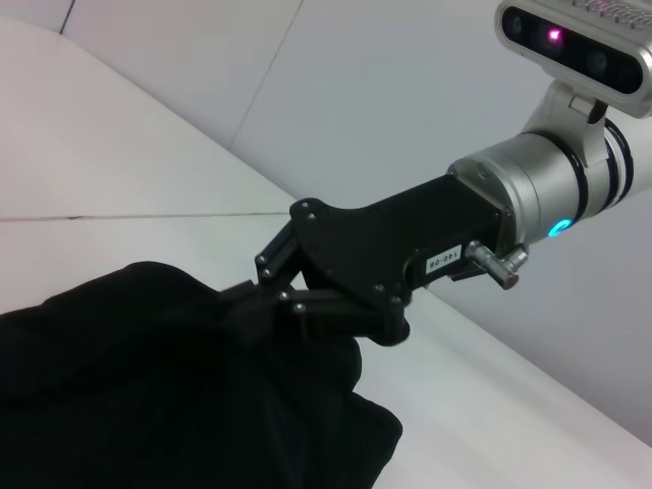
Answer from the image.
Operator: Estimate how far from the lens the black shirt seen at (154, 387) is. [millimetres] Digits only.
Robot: 341
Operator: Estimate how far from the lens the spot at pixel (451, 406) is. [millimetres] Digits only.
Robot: 575
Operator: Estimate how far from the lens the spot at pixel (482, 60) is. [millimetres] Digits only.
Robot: 836
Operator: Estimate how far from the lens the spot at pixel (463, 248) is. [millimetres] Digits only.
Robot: 298
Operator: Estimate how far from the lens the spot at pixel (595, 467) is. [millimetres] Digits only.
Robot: 623
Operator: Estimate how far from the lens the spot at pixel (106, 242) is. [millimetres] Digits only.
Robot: 506
